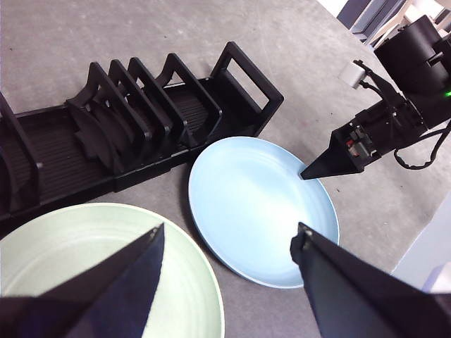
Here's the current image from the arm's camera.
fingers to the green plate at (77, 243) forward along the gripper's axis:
14 centimetres
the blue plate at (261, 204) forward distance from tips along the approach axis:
26 centimetres
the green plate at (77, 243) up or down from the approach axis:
down
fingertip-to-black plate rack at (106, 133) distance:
27 centimetres
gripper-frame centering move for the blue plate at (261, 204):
right 4 centimetres, down 11 centimetres
